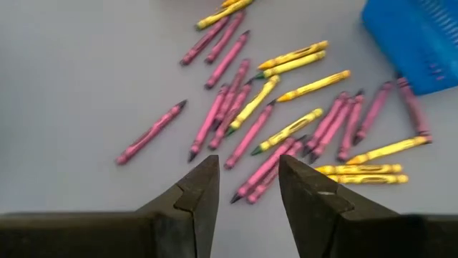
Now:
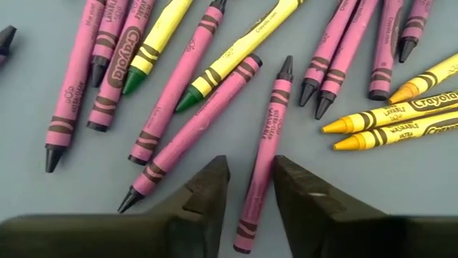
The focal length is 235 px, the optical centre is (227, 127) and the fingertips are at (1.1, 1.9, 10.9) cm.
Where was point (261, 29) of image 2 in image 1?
[295, 125]
